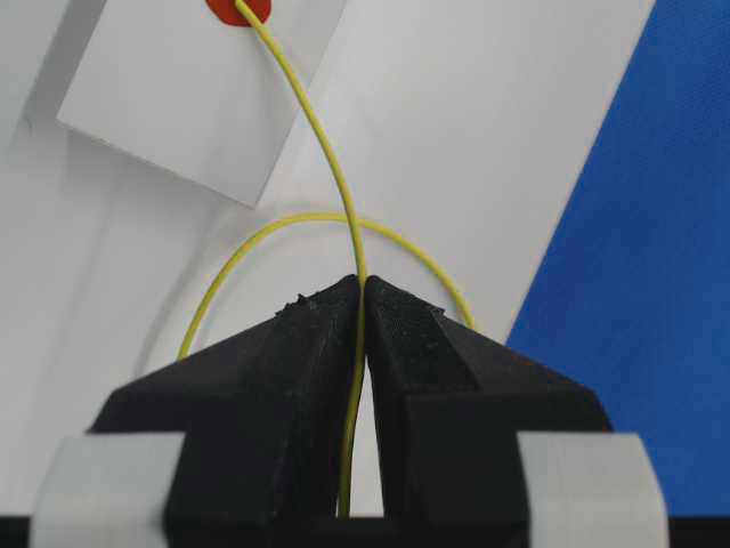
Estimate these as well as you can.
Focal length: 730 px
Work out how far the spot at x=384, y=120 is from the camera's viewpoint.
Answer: It's roughly 213 millimeters from the lens.
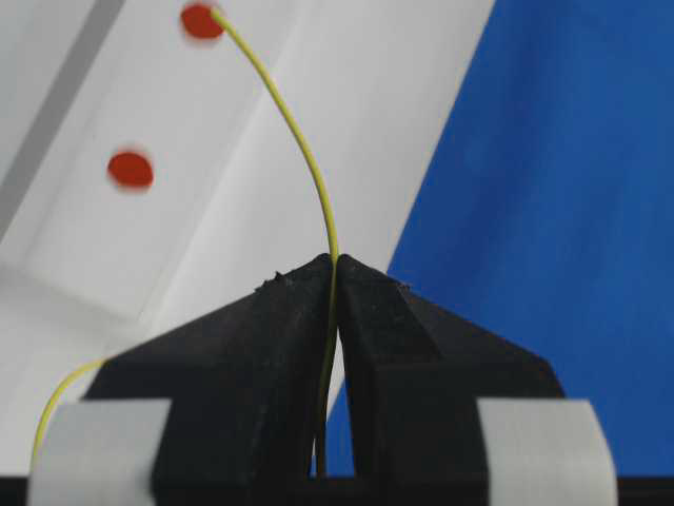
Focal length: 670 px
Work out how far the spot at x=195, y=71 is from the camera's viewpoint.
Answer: It's roughly 252 millimeters from the lens.
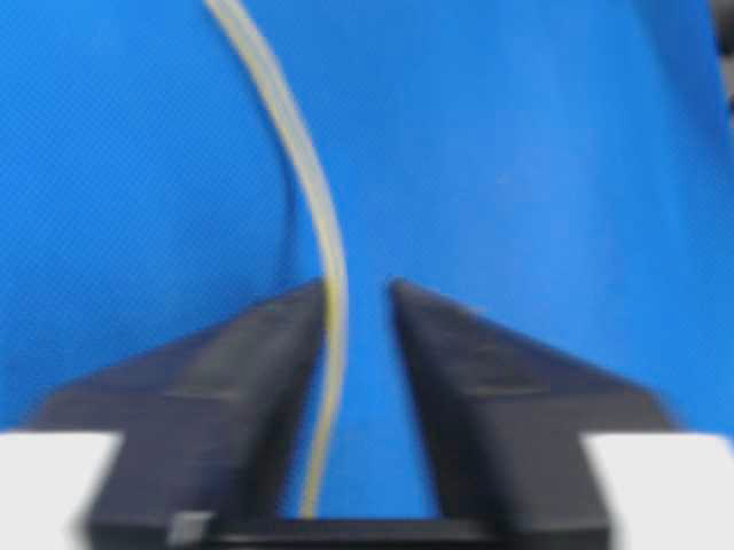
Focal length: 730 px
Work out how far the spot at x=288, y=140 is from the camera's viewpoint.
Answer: It's roughly 182 millimeters from the lens.
